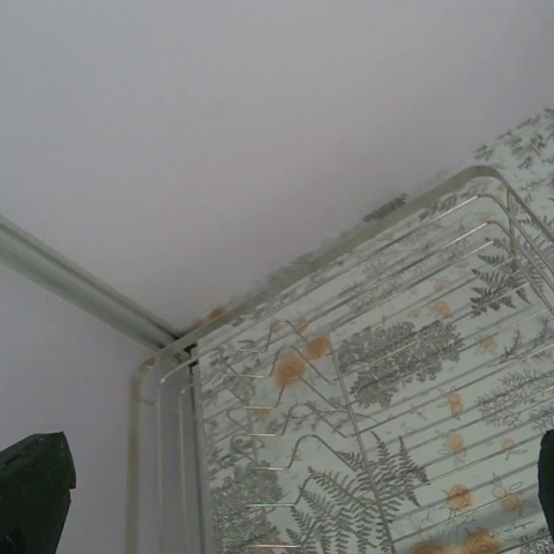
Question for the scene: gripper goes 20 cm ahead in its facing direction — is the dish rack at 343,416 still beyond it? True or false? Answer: true
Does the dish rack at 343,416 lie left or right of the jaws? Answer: right
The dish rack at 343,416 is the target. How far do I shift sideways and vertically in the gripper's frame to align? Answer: right: 4.3 cm and down: 25.9 cm
